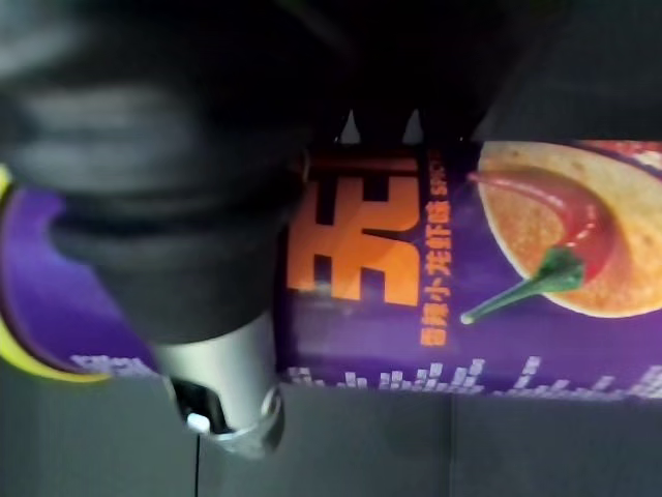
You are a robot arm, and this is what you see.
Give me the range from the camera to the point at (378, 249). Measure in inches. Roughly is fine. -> 3 in
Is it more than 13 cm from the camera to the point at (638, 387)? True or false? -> false
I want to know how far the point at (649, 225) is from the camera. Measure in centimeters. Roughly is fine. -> 7 cm
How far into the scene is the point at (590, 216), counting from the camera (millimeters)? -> 73 mm
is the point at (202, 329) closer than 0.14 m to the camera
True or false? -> true
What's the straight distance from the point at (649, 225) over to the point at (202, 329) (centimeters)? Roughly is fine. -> 10 cm
